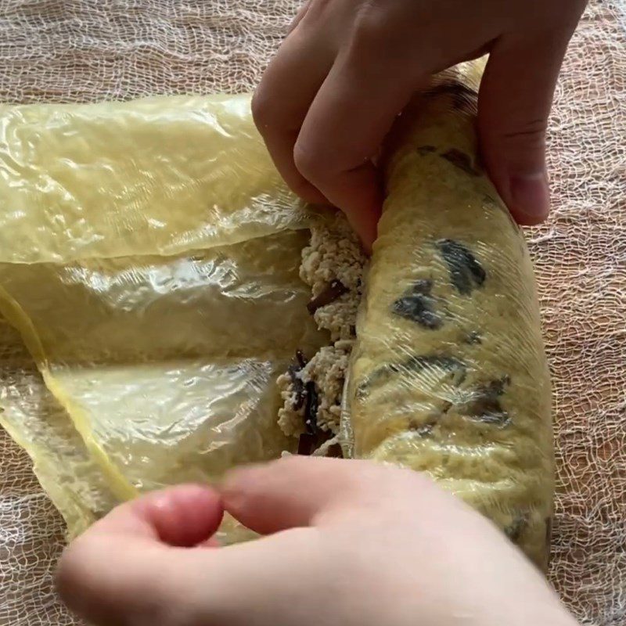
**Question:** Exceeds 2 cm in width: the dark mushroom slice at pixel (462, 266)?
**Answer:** no

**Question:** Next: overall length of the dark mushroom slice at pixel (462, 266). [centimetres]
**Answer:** 1.9 cm end to end.

